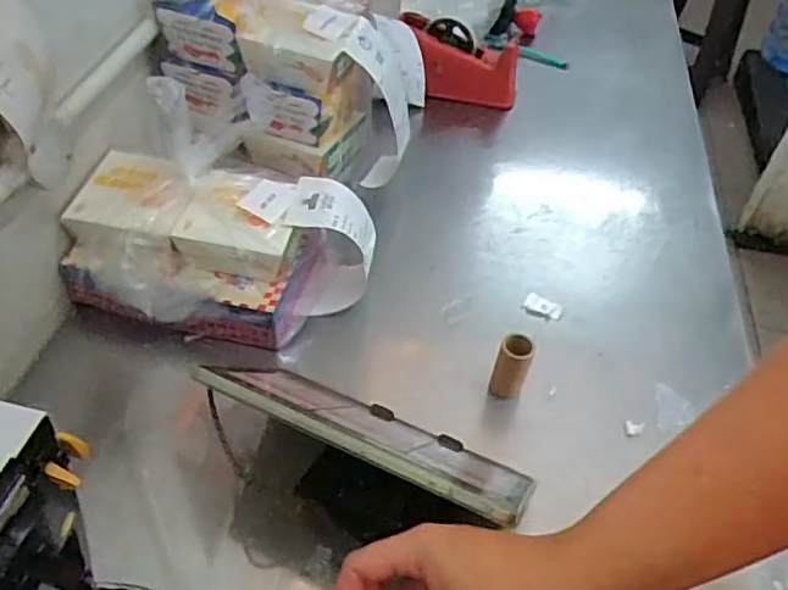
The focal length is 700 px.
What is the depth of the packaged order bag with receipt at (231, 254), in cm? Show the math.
Edge pixels: (62, 214), (367, 278)
Real span ~ 31.9 cm
Span in the image = sqrt((367 - 62)**2 + (278 - 214)**2) = 312 px
Distance = focal length * real span / span in the image = 700 * 31.9 / 312 = 71.6 cm
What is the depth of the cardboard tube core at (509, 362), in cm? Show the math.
Edge pixels: (523, 333), (501, 399)
Real span ~ 6.5 cm
Span in the image = sqrt((523 - 501)**2 + (399 - 333)**2) = 70 px
Distance = focal length * real span / span in the image = 700 * 6.5 / 70 = 65.0 cm
